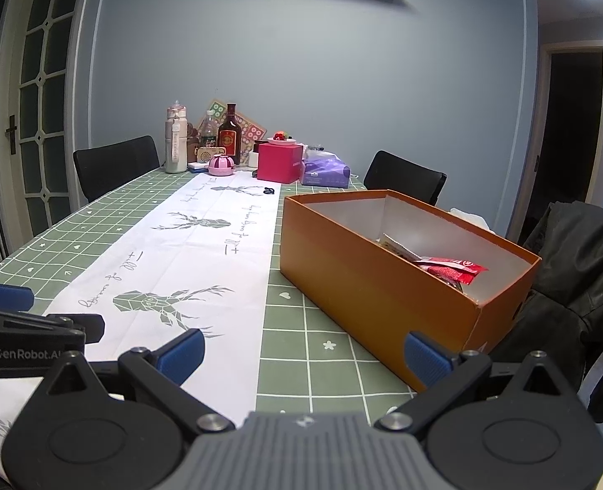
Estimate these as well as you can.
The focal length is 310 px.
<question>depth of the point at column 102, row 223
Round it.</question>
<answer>About 57 cm.</answer>
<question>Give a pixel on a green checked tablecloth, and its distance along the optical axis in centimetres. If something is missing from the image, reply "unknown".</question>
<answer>column 335, row 369, 29 cm</answer>
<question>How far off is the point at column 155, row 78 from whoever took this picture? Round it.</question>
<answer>The depth is 109 cm.</answer>
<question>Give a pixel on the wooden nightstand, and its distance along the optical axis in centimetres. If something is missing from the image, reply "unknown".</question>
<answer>unknown</answer>
